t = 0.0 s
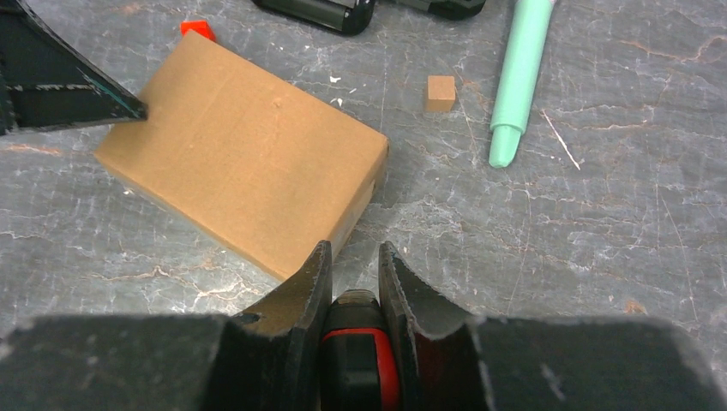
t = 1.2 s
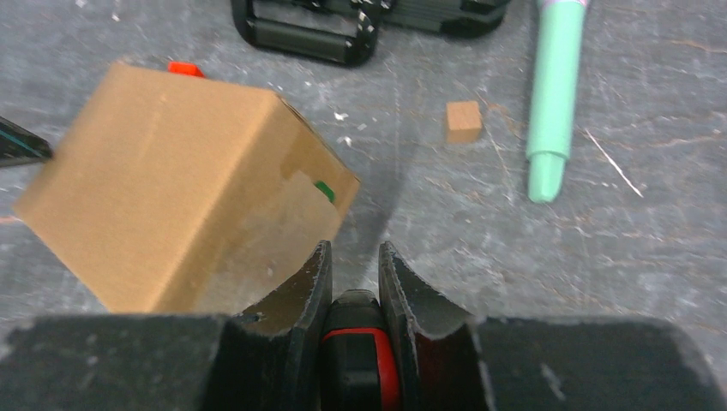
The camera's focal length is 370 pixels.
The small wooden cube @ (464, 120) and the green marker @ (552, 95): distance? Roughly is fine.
Approx. 7 cm

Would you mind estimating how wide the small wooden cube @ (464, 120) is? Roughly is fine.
Approx. 3 cm

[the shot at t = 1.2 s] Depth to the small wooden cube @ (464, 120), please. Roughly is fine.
Approx. 29 cm

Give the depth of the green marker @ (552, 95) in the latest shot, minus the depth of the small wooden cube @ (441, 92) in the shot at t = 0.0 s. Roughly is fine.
-5 cm

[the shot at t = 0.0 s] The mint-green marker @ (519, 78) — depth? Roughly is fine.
Approx. 34 cm

